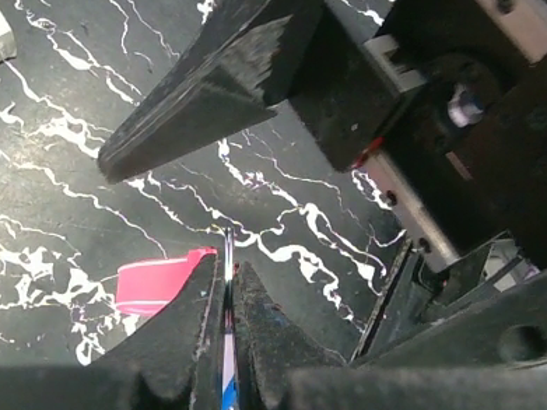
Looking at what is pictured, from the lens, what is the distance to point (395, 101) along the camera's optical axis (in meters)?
0.17

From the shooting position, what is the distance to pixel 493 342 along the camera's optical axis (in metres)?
0.13

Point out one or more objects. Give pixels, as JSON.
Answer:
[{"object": "fob", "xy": [157, 281]}]

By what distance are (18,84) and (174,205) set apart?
15.0 centimetres

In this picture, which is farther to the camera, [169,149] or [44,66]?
[44,66]

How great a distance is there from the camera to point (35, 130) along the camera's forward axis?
0.40 metres

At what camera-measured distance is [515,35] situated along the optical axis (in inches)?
5.30

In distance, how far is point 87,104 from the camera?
0.42 meters

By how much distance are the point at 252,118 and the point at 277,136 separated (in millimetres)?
293

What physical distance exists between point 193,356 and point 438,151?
0.419 ft

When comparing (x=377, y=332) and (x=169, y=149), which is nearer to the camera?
(x=169, y=149)

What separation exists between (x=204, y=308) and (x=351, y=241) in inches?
16.65

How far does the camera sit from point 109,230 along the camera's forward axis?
416mm

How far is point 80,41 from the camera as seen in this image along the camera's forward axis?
425 mm

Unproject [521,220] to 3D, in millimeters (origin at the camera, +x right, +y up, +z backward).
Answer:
(65, -4, -148)

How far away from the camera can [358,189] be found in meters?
0.53

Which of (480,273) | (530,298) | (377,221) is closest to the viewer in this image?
(530,298)

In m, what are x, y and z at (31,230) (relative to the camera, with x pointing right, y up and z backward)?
(-0.177, -0.019, -0.391)
